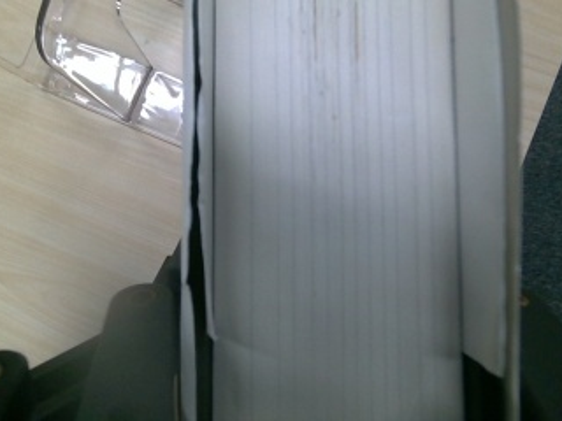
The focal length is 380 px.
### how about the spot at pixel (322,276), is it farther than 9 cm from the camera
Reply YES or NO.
NO

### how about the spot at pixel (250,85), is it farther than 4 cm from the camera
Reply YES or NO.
YES

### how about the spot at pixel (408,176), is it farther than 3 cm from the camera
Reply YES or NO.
YES

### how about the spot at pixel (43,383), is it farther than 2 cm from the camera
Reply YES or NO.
YES

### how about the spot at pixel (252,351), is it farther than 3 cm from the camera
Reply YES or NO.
YES

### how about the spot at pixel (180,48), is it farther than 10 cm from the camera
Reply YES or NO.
YES

